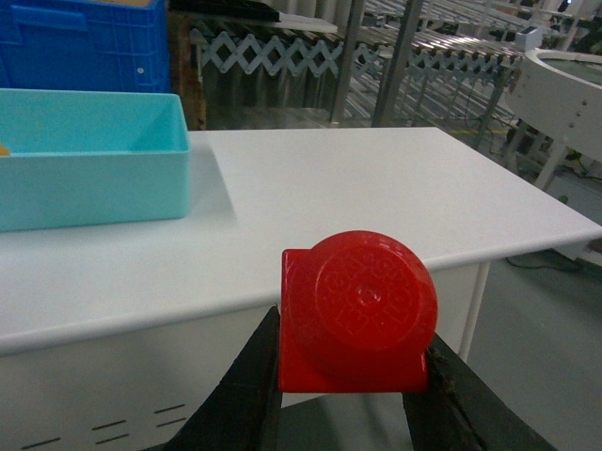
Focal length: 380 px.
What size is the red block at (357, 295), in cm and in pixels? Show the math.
Physical size ≈ 3.3 cm
Edge pixels: (357, 231), (357, 392)
Size in the image = 392 − 231 = 161 px
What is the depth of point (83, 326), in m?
0.36
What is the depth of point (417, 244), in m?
0.56
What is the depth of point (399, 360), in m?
0.07
